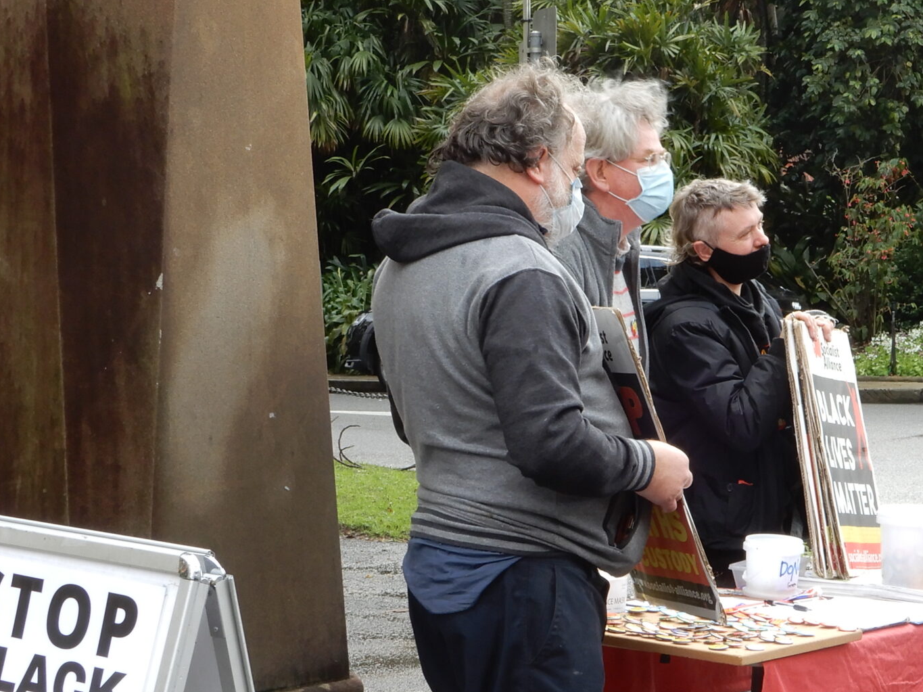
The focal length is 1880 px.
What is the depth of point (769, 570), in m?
4.52
